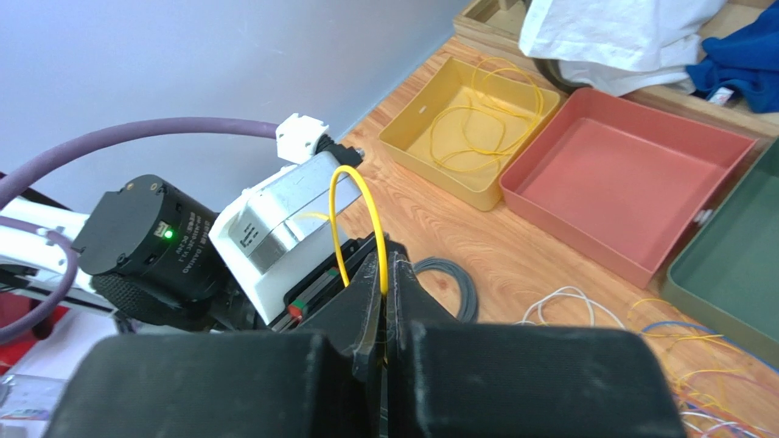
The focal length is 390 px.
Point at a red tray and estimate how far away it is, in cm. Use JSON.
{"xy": [612, 180], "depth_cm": 50.0}
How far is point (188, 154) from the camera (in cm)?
65.3
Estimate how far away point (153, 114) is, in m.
0.585
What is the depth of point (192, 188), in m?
0.694
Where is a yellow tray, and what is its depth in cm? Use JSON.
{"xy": [447, 92], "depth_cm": 65.8}
